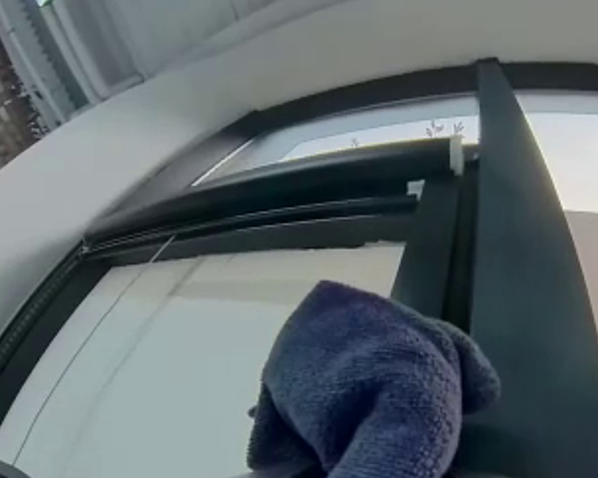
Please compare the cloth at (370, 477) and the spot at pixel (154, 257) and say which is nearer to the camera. the cloth at (370, 477)
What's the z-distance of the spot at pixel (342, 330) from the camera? 0.100 metres
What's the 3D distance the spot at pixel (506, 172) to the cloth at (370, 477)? 0.248 metres
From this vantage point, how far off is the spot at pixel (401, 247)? 0.337 metres
